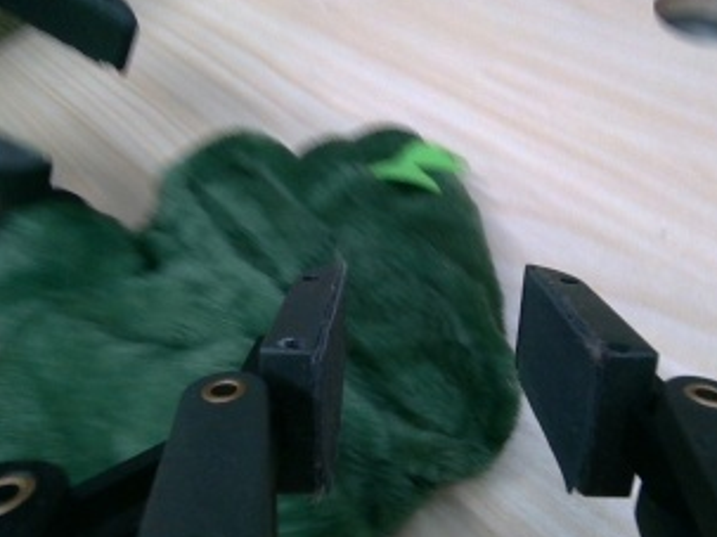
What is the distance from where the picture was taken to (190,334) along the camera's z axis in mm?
141

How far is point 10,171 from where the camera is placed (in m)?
0.154

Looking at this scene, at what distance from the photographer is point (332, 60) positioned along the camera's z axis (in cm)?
24.9

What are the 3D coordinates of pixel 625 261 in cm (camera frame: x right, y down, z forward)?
(9.4, -0.2, 17.6)

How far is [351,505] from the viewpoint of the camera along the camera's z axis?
0.120m

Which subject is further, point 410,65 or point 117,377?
point 410,65

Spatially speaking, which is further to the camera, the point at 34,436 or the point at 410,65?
the point at 410,65

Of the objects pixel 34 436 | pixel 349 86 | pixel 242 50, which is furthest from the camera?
pixel 242 50

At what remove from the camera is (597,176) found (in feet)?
0.638

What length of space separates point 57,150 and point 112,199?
0.157 ft

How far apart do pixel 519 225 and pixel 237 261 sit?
10.2 centimetres

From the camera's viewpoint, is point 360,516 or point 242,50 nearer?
point 360,516

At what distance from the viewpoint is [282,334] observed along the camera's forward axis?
0.243 feet

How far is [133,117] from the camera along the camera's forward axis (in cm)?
24.8

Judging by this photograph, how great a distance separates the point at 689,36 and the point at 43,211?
0.273 meters

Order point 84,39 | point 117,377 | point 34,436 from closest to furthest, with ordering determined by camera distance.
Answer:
point 34,436 < point 117,377 < point 84,39

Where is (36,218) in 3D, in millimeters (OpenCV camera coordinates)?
(-97, -15, 159)

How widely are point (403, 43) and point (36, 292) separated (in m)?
0.189

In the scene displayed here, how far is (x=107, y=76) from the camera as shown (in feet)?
0.875

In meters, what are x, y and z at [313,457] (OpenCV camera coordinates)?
(-0.006, 0.026, 0.071)

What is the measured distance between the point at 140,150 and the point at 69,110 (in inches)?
2.11

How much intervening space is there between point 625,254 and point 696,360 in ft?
0.137

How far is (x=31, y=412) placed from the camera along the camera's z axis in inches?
4.46
